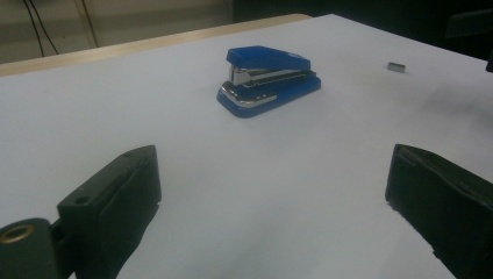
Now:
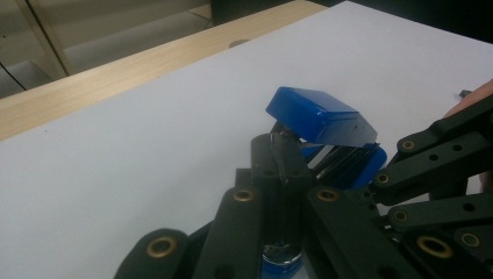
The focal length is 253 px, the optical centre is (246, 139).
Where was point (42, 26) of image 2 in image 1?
[93, 31]
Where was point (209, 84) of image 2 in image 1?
[219, 47]
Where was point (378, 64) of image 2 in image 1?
[336, 47]
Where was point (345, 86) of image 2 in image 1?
[308, 55]
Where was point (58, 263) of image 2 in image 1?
[131, 101]
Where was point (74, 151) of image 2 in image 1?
[137, 66]
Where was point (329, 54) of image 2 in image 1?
[304, 40]
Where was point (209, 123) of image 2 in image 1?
[216, 63]
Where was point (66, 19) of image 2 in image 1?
[112, 27]
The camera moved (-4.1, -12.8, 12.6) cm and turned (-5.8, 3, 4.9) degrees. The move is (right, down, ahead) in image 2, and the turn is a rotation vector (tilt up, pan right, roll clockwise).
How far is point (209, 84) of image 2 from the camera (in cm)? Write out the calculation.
In image 1: (219, 47)
Lens distortion: small
Without the rotation = (219, 47) rotated by (5.8, -3, -4.9) degrees = (195, 19)
Disparity in y = 19 − 84 = -65 px
Pixels from centre = 19 − 139 = -120 px
Depth = (focal length × move down − pixels from centre × move ahead) / disparity = (253 × (-12.8) − (-120) × 12.6) / (-65) = (-3238.4 − (-1512)) / (-65) = -1726.4 / (-65) = 26.6 cm
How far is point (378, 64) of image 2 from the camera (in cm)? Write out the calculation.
In image 1: (336, 47)
Lens distortion: small
Without the rotation = (336, 47) rotated by (5.8, -3, -4.9) degrees = (316, 12)
Disparity in x = 316 − 378 = -62 px
Pixels from centre = 316 − 246 = 70 px
Depth = (focal length × move right − pixels from centre × move ahead) / disparity = (253 × (-4.1) − 70 × 12.6) / (-62) = (-1037.3 − 882) / (-62) = -1919.3 / (-62) = 31.0 cm
